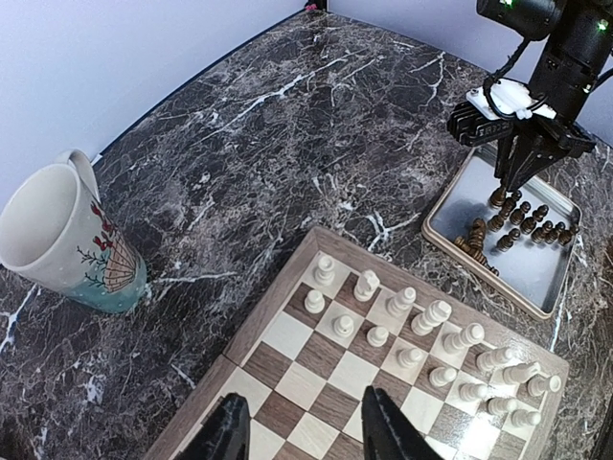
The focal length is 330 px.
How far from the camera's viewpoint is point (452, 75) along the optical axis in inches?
17.81

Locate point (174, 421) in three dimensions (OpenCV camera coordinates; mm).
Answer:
(-98, 151, 220)

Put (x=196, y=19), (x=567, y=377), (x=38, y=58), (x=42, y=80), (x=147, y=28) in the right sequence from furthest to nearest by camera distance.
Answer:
1. (x=196, y=19)
2. (x=147, y=28)
3. (x=42, y=80)
4. (x=38, y=58)
5. (x=567, y=377)

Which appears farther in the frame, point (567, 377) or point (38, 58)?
point (38, 58)

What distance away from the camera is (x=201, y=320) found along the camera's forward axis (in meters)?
0.29

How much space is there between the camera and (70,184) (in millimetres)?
220

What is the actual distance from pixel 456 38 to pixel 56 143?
0.71m

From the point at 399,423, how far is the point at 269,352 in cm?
19.1

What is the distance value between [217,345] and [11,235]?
0.674 feet

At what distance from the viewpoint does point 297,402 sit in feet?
0.75

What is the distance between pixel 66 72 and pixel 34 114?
6.9 centimetres

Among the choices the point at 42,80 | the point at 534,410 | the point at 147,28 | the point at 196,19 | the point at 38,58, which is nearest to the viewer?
the point at 534,410

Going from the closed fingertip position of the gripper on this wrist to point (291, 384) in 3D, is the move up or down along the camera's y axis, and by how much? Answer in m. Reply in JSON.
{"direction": "down", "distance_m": 0.064}

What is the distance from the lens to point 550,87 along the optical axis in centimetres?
20.4

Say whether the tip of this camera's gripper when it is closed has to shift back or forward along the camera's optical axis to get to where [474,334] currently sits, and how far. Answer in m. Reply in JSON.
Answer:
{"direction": "forward", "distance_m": 0.106}

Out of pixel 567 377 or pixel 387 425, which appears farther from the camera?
pixel 567 377

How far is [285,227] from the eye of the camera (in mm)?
331

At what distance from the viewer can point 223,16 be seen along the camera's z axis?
476 mm

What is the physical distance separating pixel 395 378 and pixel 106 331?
0.28 metres

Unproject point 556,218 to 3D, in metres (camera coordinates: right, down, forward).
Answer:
(0.313, -0.016, 0.314)

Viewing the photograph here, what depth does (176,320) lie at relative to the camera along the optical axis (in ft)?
0.95

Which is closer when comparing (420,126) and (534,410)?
(534,410)

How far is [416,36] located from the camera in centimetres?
57.3

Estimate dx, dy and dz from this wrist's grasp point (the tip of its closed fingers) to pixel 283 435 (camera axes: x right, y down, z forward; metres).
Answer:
(-0.014, 0.100, 0.122)

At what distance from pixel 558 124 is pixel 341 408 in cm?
29.4

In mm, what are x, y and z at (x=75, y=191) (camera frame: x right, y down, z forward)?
(-181, -32, 224)

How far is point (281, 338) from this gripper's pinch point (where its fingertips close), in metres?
0.17
